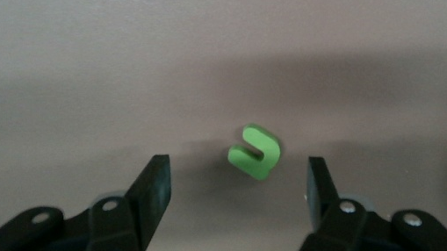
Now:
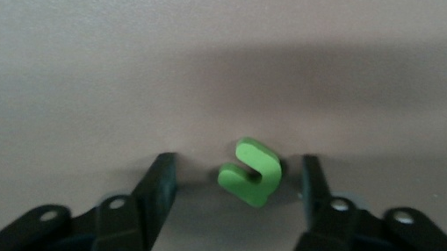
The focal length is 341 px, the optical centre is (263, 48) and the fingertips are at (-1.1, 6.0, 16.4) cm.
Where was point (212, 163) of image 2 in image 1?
[223, 144]
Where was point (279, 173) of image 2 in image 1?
[278, 151]
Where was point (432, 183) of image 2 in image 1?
[404, 162]
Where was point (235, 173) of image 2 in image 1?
[241, 152]
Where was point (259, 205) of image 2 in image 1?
[262, 178]
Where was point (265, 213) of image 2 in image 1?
[267, 184]
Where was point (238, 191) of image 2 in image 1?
[244, 167]
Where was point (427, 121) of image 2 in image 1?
[400, 111]
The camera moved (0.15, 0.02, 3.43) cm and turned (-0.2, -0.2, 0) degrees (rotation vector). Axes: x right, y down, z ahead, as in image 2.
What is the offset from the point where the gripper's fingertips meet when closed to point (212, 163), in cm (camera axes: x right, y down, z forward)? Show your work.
In image 1: (223, 144)
Lens distortion: small
Without the rotation = (223, 144) rotated by (0.2, 0.2, 0) degrees = (224, 143)
Disparity in y = 143 − 163 = -20 px
Pixels from centre = 143 − 48 = 95 px
Depth = (focal length × move down − pixels from centre × move ahead) / disparity = (341 × 0.02 − 95 × 3.43) / (-20) = (6.82 − 325.85) / (-20) = -319.03 / (-20) = 16.0 cm
Right of the camera = (x − centre x) × depth / focal length = (212 − 263) × 16.0 / 341 = -2.4 cm
Down from the camera = (y − centre y) × depth / focal length = (163 − 48) × 16.0 / 341 = 5.4 cm
Offset = (right, down, depth) − fingertips = (-2.4, 5.4, 16.0) − (-1.1, 6.0, 16.4) = (-1.3, -0.6, -0.4) cm
Between the fingers? yes
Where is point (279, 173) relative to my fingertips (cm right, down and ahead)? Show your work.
In image 1: (278, 151)
Lens distortion: small
Without the rotation = (278, 151) rotated by (0.2, 0.2, 0) degrees = (279, 150)
Disparity in y = 150 − 173 = -23 px
Pixels from centre = 150 − 48 = 102 px
Depth = (focal length × move down − pixels from centre × move ahead) / disparity = (341 × 0.02 − 102 × 3.43) / (-23) = (6.82 − 349.86) / (-23) = -343.04 / (-23) = 14.9 cm
Right of the camera = (x − centre x) × depth / focal length = (279 − 263) × 14.9 / 341 = 0.7 cm
Down from the camera = (y − centre y) × depth / focal length = (173 − 48) × 14.9 / 341 = 5.5 cm
Offset = (right, down, depth) − fingertips = (0.7, 5.5, 14.9) − (-1.1, 6.0, 16.4) = (1.8, -0.5, -1.5) cm
Between the fingers? yes
